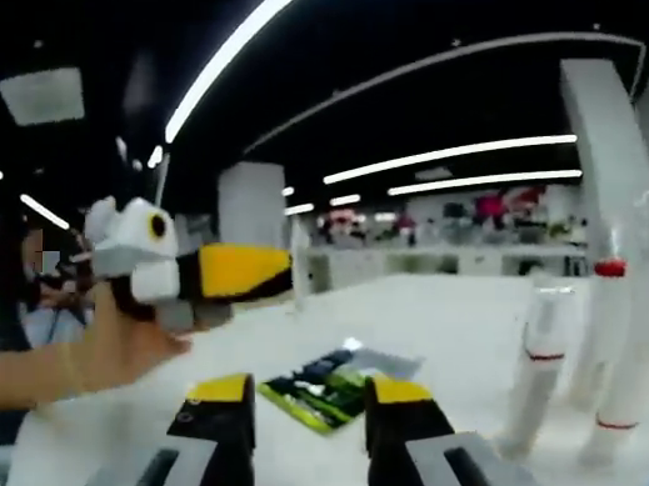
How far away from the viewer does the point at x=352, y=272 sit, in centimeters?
308.5
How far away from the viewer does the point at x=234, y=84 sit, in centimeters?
264.4
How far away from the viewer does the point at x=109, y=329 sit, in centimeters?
13.9
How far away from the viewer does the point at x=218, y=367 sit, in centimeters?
30.7
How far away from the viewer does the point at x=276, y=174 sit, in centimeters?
444.4
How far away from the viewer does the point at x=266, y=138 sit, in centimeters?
379.6
